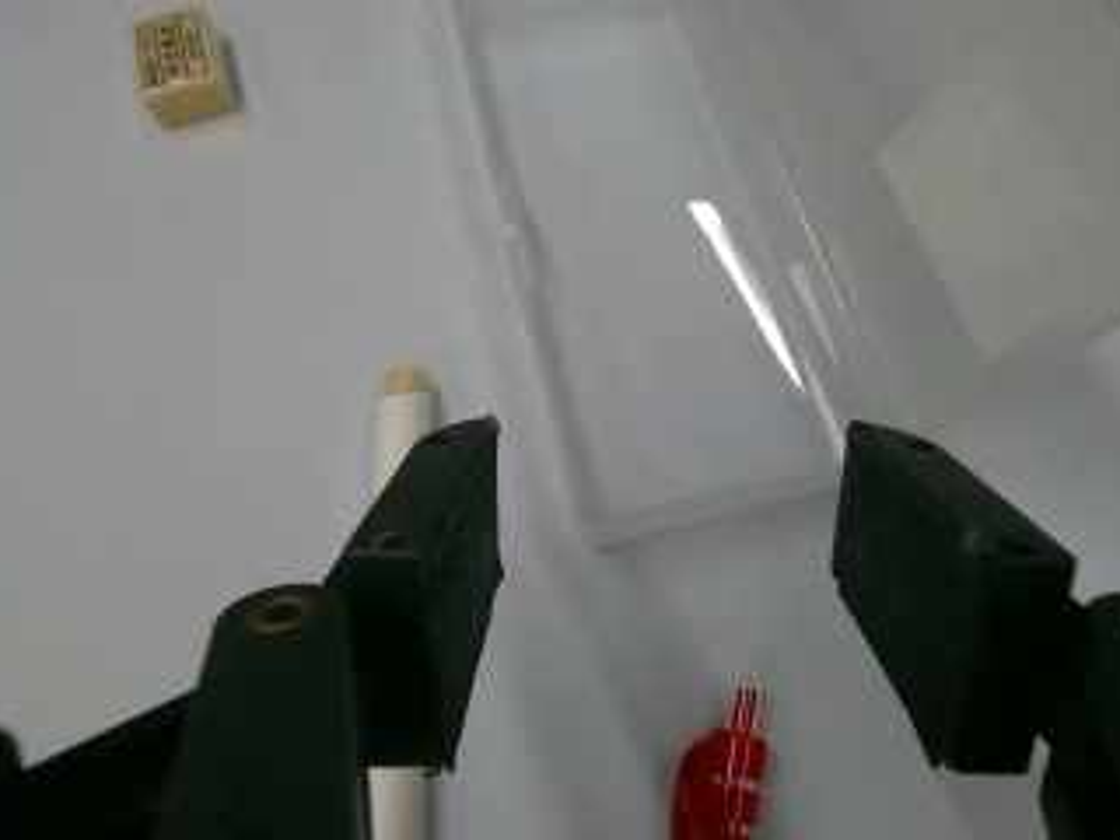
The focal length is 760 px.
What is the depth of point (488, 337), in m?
0.193
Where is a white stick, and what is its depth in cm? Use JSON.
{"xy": [400, 421], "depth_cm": 17.3}
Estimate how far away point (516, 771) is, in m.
0.153
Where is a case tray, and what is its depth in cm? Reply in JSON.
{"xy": [642, 316], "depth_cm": 19.4}
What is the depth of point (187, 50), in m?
0.220
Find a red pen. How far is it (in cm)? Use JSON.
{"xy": [726, 782], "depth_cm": 14.3}
